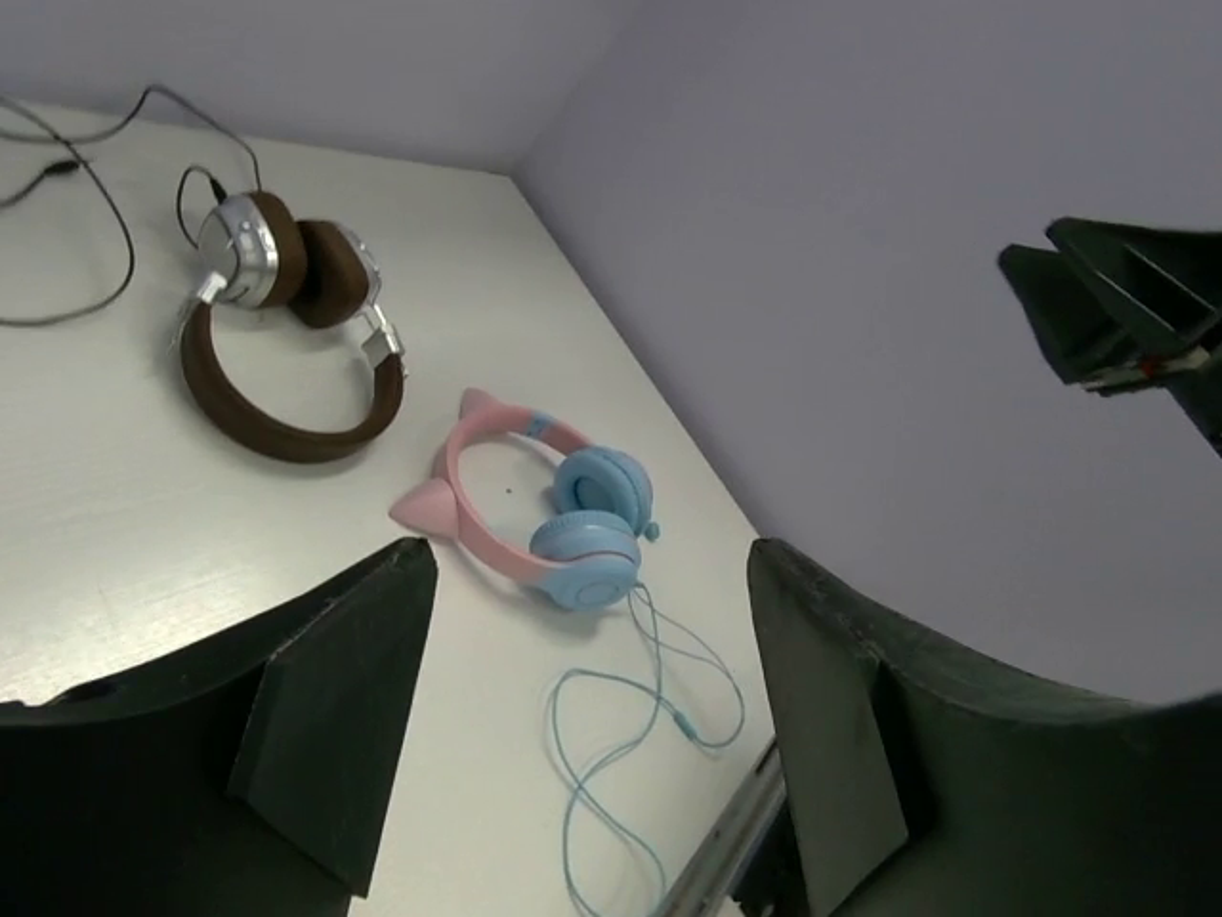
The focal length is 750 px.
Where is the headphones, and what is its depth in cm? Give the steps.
Location: (583, 558)
Edges: (441, 452), (640, 554)
Span in pixels = sqrt((640 - 441)**2 + (554 - 452)**2) = 224 px
Real span ~ 17.0 cm
Distance = focal length * real span / span in pixels = 750 * 17.0 / 224 = 56.9 cm
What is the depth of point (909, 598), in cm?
82.5
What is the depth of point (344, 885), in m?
0.102
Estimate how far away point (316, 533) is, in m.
0.480
